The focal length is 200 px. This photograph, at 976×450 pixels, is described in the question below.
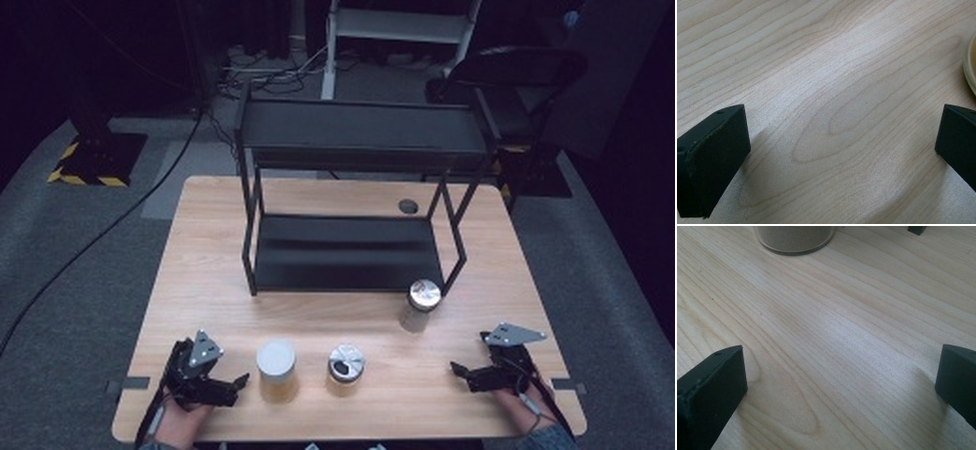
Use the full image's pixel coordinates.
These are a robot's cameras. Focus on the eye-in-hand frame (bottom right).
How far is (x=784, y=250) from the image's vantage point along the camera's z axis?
99 millimetres

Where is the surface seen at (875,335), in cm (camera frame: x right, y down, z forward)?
(2.0, -0.1, 8.2)

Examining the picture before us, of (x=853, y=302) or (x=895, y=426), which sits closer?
(x=895, y=426)

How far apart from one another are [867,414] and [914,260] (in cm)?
7.8

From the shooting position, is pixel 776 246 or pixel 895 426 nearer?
pixel 895 426

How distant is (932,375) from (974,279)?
56mm

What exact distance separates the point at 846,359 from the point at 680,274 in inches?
3.46

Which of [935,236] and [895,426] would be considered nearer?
[895,426]

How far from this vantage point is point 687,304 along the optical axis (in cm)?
8.6

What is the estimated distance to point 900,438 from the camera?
65 mm

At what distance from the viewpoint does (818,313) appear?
0.282 feet

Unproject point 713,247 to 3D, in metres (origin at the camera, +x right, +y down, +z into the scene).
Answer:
(-0.058, -0.047, 0.103)

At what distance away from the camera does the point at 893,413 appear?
69 mm

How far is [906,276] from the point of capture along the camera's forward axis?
97mm

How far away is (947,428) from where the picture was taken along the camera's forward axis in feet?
0.22

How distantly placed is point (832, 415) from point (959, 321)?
0.215 feet

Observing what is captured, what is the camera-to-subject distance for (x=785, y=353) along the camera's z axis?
0.254ft
